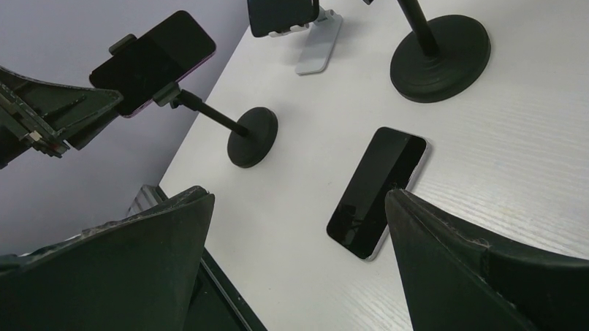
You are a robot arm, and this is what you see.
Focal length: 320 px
In the left-right direction, the phone seen at [391, 164] is displaced from the claw by 10 centimeters to the right.
The Euclidean distance from the gripper fingertips to the black stand seen at [441, 58] is 28 centimeters.
To be level with the phone seen at [391, 164], the gripper must still advance 13 centimeters.
